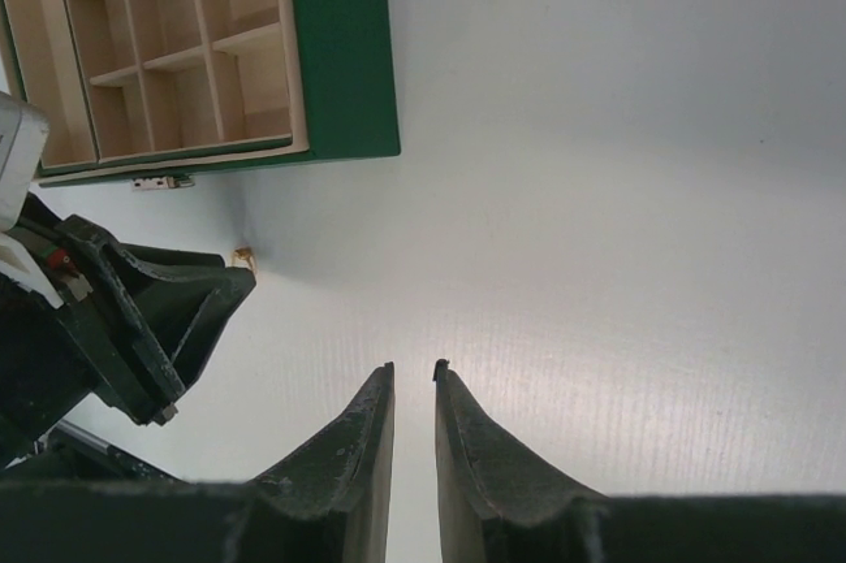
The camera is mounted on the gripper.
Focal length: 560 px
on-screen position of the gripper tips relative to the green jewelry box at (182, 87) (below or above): Below
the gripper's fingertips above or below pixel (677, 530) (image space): Above
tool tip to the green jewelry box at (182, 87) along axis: 17.3cm
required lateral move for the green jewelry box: Left
